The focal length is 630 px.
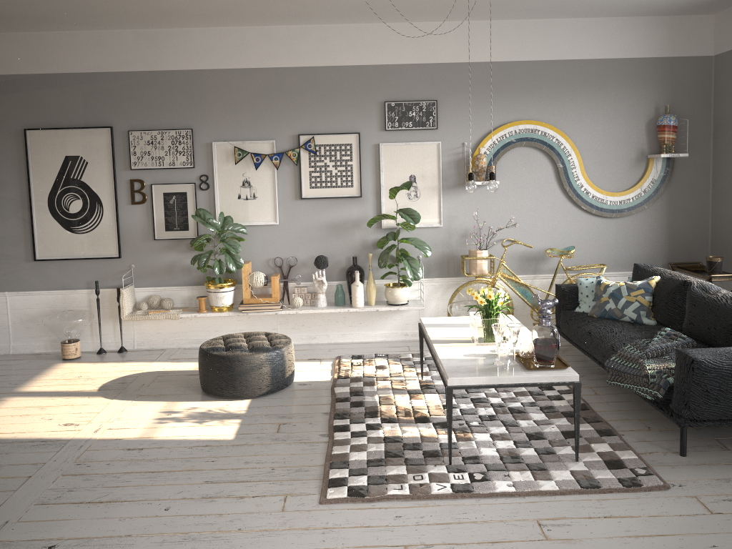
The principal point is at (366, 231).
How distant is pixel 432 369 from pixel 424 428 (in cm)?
117

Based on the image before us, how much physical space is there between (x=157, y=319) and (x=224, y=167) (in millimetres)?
1519

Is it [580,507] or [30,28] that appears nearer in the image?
[580,507]

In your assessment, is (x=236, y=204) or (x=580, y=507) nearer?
(x=580, y=507)

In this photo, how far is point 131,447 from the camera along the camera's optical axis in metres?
3.85

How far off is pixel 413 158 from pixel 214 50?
210cm

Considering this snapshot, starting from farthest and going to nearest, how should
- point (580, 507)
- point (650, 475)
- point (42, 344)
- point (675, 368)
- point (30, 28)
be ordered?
1. point (42, 344)
2. point (30, 28)
3. point (675, 368)
4. point (650, 475)
5. point (580, 507)

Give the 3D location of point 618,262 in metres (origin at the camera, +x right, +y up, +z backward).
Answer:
(2.44, -0.30, -6.11)

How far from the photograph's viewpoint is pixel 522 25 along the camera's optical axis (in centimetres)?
589

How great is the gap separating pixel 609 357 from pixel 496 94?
2.72m

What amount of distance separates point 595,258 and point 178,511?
449 cm

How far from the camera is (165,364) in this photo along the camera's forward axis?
553cm

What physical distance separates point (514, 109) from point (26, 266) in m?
4.85

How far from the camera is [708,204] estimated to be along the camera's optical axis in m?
6.08

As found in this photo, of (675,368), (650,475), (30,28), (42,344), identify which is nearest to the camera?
(650,475)

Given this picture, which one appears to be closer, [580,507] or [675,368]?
[580,507]

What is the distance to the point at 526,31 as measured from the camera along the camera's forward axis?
5893 mm

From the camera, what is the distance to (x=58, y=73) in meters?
5.84

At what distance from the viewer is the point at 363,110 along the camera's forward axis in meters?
5.93

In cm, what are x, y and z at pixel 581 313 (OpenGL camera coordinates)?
(179, -68, -526)

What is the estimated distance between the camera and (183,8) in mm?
5166

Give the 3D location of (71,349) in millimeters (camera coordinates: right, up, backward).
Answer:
(-2679, -1071, -5746)

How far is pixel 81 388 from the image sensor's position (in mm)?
4967
